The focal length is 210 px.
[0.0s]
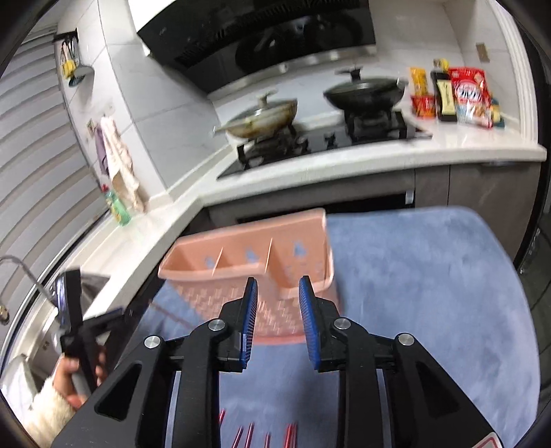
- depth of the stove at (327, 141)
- 0.633m
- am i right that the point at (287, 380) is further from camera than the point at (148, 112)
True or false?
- false
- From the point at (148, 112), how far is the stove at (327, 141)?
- 0.681m
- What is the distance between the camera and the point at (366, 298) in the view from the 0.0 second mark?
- 0.266m
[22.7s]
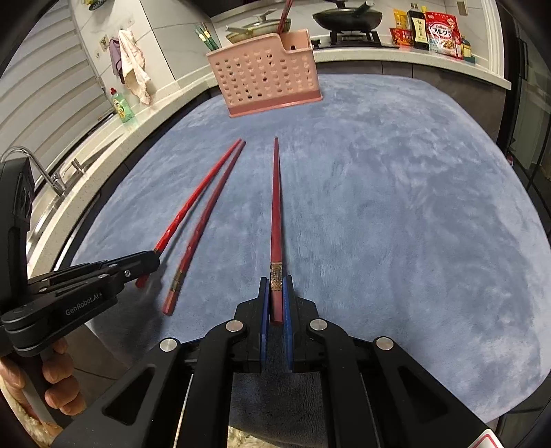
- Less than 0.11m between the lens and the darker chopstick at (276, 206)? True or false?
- false
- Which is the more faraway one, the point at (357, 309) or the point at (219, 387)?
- the point at (357, 309)
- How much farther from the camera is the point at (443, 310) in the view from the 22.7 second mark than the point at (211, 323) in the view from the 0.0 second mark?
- 0.021m
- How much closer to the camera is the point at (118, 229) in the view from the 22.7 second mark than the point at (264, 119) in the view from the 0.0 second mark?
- 0.426m
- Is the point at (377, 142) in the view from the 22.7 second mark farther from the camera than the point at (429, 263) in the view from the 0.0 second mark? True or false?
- false
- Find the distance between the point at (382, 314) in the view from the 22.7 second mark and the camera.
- 0.113m
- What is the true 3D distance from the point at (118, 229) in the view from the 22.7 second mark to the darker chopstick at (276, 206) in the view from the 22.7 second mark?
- 0.238m
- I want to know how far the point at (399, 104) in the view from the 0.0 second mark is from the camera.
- 0.803m
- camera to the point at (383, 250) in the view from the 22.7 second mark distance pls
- 0.139m
